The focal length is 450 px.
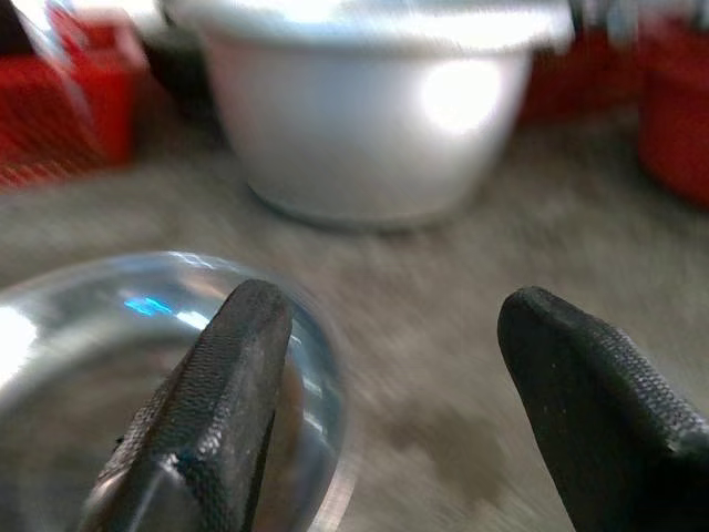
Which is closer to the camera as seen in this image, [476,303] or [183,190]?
[476,303]

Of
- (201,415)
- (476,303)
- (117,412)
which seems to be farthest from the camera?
(476,303)

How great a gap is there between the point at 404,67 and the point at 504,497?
6.81 inches

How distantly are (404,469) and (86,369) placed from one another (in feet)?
0.43

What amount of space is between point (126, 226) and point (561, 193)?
0.30 metres

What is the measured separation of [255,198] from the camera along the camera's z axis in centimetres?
30.8

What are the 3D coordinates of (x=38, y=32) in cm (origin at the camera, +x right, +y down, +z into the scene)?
(-21.1, -15.2, 29.8)

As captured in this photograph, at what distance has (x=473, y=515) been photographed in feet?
0.47

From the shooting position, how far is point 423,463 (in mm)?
158

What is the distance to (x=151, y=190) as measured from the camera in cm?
31.6

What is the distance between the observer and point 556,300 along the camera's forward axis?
3.56 inches

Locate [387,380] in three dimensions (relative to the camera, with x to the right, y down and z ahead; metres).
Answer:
(0.013, 0.049, 0.186)

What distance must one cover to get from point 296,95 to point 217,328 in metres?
0.17

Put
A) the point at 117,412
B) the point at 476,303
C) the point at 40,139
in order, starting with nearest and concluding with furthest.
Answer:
the point at 117,412 → the point at 476,303 → the point at 40,139

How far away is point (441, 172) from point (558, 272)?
86 mm

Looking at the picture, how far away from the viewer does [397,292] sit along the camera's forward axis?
233 mm

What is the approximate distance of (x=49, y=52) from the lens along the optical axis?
0.31 meters

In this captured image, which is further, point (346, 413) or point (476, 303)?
point (476, 303)

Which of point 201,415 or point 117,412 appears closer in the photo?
point 201,415

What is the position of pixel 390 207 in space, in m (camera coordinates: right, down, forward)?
(0.020, -0.031, 0.261)

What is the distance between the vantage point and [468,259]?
258mm

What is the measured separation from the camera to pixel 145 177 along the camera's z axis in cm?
33.1

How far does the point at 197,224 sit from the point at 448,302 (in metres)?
0.16
